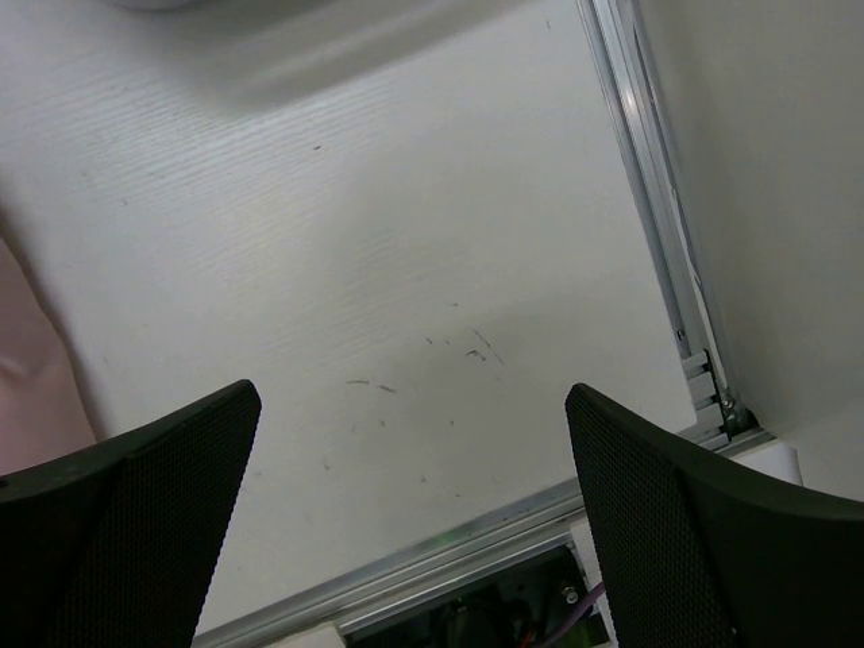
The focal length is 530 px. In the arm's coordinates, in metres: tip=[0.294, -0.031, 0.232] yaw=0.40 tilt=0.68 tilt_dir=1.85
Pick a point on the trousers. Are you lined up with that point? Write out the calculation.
Trousers: pixel (27, 380)
Going straight down, the gripper lands at: (390, 285)
Error right in the picture ≈ -0.222 m
Error up in the picture ≈ -0.053 m
Picture right, in the arm's axes = (cos(yaw), sin(yaw)) = (cos(0.40), sin(0.40)) = (0.921, 0.389)
Picture up, in the arm's axes = (-sin(yaw), cos(yaw)) = (-0.389, 0.921)
Move = error right × picture right + error up × picture up = -0.222 × (0.921, 0.389) + (-0.053) × (-0.389, 0.921) = (-0.184, -0.135) m
Target = tip + move = (0.294, -0.031) + (-0.184, -0.135) = (0.110, -0.166) m
Length of the move = √((-0.184)² + (-0.135)²) = 0.228 m
Lined up (within 0.02 m)? 0.228 ≥ 0.02, so no
